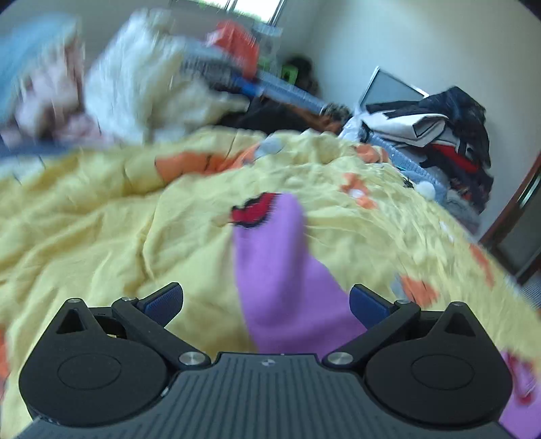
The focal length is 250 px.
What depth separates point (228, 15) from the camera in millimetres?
1474

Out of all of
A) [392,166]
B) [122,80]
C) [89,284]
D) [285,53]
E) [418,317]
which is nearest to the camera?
[418,317]

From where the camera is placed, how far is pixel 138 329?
0.07m

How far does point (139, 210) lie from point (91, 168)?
92mm

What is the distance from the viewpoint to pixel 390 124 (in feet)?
5.12

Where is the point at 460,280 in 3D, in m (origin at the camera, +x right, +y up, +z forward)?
(0.347, -0.096, 0.346)

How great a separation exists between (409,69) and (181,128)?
2.40m

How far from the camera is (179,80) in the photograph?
0.35 m

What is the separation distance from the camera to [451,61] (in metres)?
1.44

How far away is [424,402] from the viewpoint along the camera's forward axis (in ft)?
0.12

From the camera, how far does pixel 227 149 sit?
34.2 centimetres

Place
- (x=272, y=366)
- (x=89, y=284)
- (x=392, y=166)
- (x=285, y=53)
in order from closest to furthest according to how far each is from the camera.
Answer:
1. (x=272, y=366)
2. (x=89, y=284)
3. (x=392, y=166)
4. (x=285, y=53)

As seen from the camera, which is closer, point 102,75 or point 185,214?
point 185,214

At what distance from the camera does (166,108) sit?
36.8 cm

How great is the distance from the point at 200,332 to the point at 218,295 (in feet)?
0.11

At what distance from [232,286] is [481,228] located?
257.9 centimetres

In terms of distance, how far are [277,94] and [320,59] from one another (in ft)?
6.06

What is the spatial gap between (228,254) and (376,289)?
162mm

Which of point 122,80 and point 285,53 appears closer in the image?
point 122,80

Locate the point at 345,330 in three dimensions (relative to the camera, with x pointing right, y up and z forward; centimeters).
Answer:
(6.8, -9.0, 19.8)

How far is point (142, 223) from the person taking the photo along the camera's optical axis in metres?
0.21

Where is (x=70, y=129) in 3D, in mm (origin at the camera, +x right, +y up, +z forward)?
(-338, 168, 312)

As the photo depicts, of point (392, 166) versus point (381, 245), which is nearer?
point (381, 245)
